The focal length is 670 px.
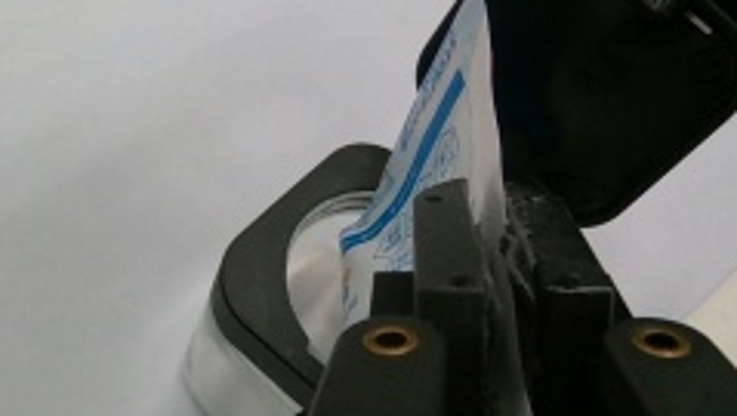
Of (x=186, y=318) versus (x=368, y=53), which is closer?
(x=186, y=318)

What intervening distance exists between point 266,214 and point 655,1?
110 millimetres

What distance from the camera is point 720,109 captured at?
0.526ft

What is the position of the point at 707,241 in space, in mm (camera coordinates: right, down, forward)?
(190, 19, 360)

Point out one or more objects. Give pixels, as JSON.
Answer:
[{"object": "bag", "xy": [442, 152]}]

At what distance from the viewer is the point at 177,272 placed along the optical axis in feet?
0.810

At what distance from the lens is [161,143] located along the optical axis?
10.75 inches

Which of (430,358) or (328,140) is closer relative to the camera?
(430,358)

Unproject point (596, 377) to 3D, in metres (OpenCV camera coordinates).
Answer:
(0.027, 0.020, 0.077)

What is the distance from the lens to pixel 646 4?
160 mm

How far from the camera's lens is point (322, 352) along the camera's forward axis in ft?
0.530

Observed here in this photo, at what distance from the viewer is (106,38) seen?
291 mm

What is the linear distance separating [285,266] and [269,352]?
2.3 centimetres

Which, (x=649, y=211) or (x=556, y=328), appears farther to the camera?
(x=649, y=211)

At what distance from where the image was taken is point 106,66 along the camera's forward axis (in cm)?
28.3

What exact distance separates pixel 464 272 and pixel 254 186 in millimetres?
201

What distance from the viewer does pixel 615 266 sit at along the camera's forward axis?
32.4 cm

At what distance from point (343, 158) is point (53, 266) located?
4.41 inches
